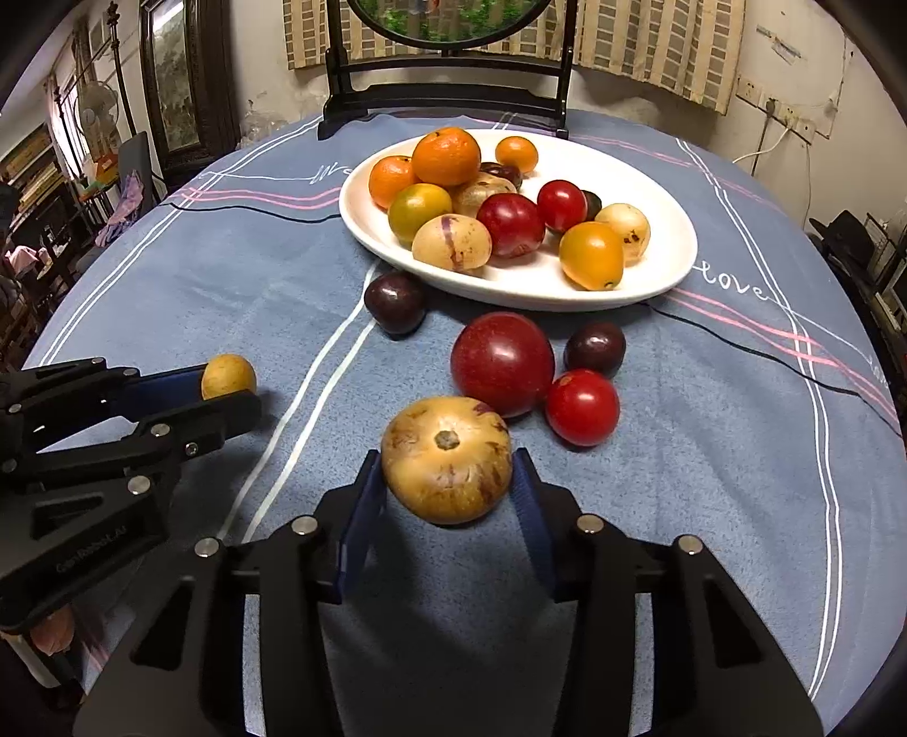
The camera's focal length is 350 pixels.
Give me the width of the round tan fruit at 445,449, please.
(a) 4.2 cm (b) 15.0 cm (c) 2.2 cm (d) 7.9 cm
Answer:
a
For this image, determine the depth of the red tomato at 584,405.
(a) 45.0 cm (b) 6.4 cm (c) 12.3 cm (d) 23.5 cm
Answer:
c
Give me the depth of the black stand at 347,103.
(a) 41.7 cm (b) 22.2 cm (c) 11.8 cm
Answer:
a
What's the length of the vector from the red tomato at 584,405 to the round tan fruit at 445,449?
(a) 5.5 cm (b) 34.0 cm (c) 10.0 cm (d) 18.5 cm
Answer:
a
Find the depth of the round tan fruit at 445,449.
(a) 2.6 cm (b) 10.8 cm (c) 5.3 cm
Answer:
b
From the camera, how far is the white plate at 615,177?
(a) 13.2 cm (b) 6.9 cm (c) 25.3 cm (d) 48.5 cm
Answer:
c
